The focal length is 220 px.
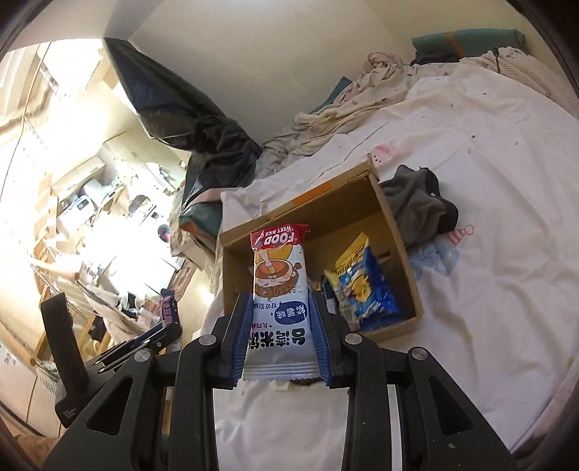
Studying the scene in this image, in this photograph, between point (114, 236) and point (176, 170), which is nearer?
point (114, 236)

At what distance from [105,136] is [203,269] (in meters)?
2.981

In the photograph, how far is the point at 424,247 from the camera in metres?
0.303

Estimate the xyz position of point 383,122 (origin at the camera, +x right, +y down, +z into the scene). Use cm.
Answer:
(36.5, -42.2, 65.2)

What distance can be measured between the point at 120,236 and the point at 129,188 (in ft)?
2.466

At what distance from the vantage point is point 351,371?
0.207 ft

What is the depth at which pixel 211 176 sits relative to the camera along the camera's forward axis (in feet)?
2.750

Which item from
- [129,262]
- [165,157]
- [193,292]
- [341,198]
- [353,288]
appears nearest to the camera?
[353,288]

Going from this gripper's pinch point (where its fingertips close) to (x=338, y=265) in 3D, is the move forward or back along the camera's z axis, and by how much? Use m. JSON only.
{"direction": "forward", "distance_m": 0.163}

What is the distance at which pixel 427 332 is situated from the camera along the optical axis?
8.59 inches

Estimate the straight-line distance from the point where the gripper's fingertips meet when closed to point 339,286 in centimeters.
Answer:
18.6

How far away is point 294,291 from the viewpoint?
121 millimetres

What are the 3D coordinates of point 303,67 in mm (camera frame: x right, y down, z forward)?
(172, -1287, 1284)

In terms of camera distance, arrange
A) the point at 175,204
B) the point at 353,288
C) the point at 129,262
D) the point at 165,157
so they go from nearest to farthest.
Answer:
the point at 353,288 < the point at 175,204 < the point at 129,262 < the point at 165,157

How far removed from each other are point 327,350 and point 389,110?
2.810 feet

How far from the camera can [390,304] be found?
0.219 m

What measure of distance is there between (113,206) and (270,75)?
2779mm

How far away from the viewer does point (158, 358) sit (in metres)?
0.068

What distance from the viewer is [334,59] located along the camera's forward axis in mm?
1216

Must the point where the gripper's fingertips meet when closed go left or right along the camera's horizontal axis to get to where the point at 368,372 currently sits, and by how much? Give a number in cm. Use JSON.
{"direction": "right", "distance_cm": 2.6}

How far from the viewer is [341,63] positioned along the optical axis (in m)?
1.230

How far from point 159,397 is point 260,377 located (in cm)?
5.3

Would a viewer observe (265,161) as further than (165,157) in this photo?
No

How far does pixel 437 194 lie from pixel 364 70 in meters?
1.364

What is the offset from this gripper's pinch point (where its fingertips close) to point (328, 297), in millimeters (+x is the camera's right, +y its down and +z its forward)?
(65, 42, 170)

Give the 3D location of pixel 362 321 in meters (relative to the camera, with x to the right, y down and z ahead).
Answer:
(0.102, 0.100, 0.253)

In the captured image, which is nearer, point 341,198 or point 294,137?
point 341,198
